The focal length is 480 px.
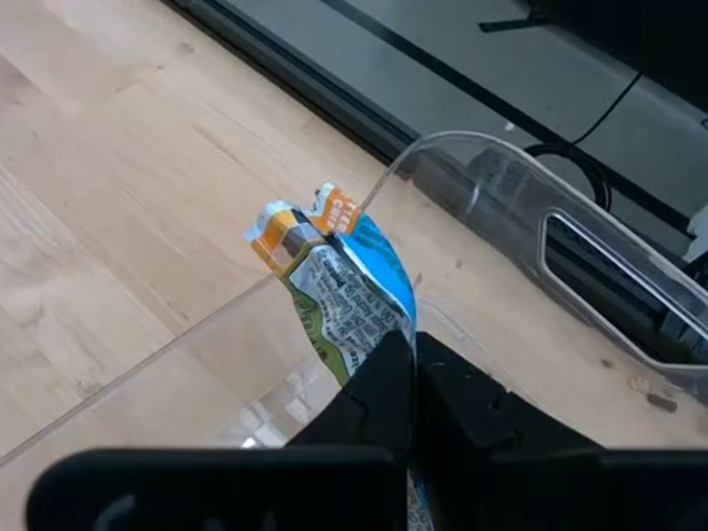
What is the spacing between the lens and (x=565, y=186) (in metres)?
0.16

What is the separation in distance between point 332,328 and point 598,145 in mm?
1770

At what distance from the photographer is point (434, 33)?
1.81 meters

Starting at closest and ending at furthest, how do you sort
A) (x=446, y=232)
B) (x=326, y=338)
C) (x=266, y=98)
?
(x=326, y=338)
(x=446, y=232)
(x=266, y=98)

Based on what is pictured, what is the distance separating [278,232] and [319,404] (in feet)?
0.44

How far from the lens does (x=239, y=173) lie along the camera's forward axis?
29.5cm

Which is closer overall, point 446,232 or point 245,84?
point 446,232

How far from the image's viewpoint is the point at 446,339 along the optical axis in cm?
25.4

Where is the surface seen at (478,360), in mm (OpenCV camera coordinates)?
(66, 50, 251)

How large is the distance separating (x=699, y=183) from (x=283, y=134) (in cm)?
175.5

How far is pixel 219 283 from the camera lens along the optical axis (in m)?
0.26

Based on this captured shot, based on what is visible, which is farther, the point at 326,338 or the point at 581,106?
the point at 581,106

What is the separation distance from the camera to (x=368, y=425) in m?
0.06

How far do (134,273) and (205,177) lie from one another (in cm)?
7.3

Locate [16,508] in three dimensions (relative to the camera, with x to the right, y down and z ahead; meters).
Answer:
(-0.138, 0.100, 0.196)

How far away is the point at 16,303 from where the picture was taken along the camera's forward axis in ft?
0.78

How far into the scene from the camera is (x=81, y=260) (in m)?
0.25
